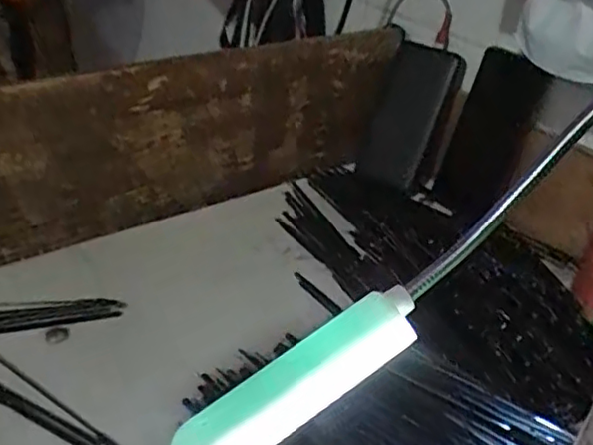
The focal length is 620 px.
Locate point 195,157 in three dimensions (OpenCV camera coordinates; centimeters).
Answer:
(-9.8, -6.3, 60.1)

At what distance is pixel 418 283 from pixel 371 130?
19.57 inches

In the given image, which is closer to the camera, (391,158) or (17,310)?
(17,310)

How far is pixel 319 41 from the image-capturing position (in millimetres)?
643

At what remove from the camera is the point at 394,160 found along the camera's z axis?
0.690 metres

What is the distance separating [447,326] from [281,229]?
205 mm

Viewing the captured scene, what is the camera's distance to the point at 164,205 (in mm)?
616

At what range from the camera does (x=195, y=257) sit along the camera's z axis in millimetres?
576

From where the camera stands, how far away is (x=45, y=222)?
561 mm

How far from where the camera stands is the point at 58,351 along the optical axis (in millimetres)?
474

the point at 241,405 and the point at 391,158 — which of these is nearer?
the point at 241,405

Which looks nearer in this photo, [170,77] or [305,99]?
[170,77]

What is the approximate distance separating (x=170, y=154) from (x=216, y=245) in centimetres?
9.6

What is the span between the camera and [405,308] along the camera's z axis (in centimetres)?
20.1

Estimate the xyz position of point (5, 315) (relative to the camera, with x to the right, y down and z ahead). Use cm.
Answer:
(-22.9, 7.4, 49.2)

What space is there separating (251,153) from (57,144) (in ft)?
0.625

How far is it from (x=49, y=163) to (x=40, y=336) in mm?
151

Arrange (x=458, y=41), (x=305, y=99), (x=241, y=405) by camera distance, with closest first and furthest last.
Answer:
(x=241, y=405) → (x=305, y=99) → (x=458, y=41)

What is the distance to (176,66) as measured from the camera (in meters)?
0.551

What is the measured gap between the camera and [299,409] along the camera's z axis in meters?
0.184

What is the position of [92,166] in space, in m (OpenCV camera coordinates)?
(-0.181, -0.050, 0.553)

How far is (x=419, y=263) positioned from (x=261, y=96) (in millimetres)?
219

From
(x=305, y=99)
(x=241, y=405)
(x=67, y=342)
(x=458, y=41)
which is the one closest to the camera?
(x=241, y=405)
